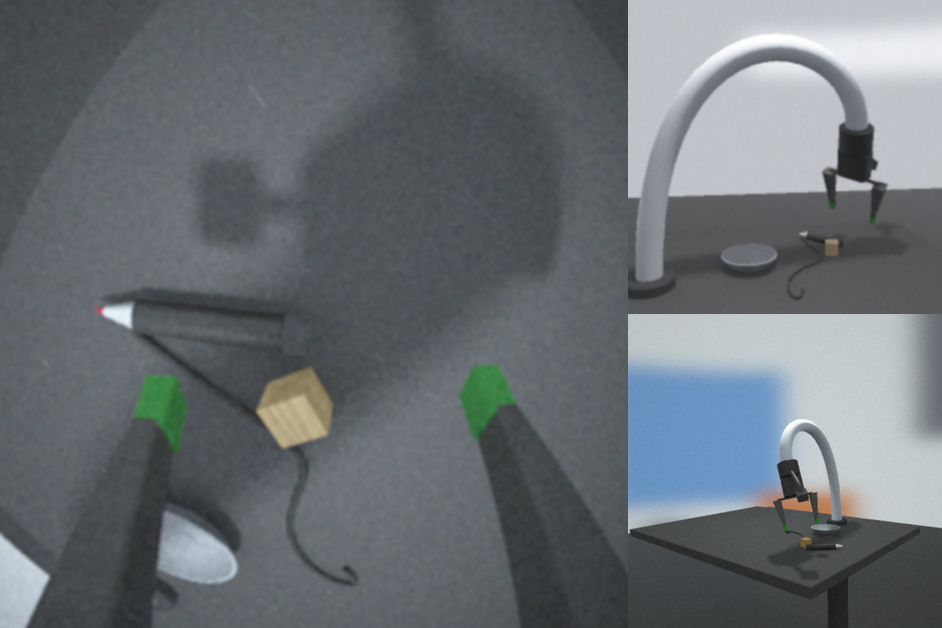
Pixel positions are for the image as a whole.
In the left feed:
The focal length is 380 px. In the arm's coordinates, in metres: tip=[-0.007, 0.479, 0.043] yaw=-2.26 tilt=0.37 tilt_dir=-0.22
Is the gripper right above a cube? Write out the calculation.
Cube: pixel (295, 409)
Going straight down, the gripper lands at: (341, 301)
Gap right in the image ~ -0.019 m
Gap up in the image ~ -0.047 m
Image right, in the arm's axes = (cos(yaw), sin(yaw)) = (cos(-2.26), sin(-2.26)) = (-0.636, -0.772)
Image up, in the arm's axes = (-sin(yaw), cos(yaw)) = (0.772, -0.636)
Move = gap right * image right + gap up * image up = -0.019 * (-0.636, -0.772) + (-0.047) * (0.772, -0.636) = (-0.024, 0.045) m
New position = tip + move = (-0.007, 0.479) + (-0.024, 0.045) = (-0.031, 0.524) m
Distance to move = sqrt((-0.024)**2 + 0.045**2) = 0.051 m
Lined up (within 0.02 m)? 0.051 >= 0.02, so no
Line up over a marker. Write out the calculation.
Marker: pixel (215, 324)
Going straight down, the gripper lands at: (341, 301)
Gap right in the image ~ -0.059 m
Gap up in the image ~ -0.009 m
Image right, in the arm's axes = (cos(yaw), sin(yaw)) = (cos(-2.26), sin(-2.26)) = (-0.636, -0.772)
Image up, in the arm's axes = (-sin(yaw), cos(yaw)) = (0.772, -0.636)
Move = gap right * image right + gap up * image up = -0.059 * (-0.636, -0.772) + (-0.009) * (0.772, -0.636) = (0.031, 0.051) m
New position = tip + move = (-0.007, 0.479) + (0.031, 0.051) = (0.024, 0.530) m
Distance to move = sqrt(0.031**2 + 0.051**2) = 0.060 m
Lined up to begin with (within 0.02 m)? 0.060 >= 0.02, so no
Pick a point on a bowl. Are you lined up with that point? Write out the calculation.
Bowl: pixel (193, 548)
Going straight down, the gripper lands at: (341, 301)
Gap right in the image ~ -0.119 m
Gap up in the image ~ -0.242 m
Image right, in the arm's axes = (cos(yaw), sin(yaw)) = (cos(-2.26), sin(-2.26)) = (-0.636, -0.772)
Image up, in the arm's axes = (-sin(yaw), cos(yaw)) = (0.772, -0.636)
Move = gap right * image right + gap up * image up = -0.119 * (-0.636, -0.772) + (-0.242) * (0.772, -0.636) = (-0.111, 0.246) m
New position = tip + move = (-0.007, 0.479) + (-0.111, 0.246) = (-0.118, 0.725) m
Distance to move = sqrt((-0.111)**2 + 0.246**2) = 0.270 m
Lined up (within 0.02 m)? 0.270 >= 0.02, so no
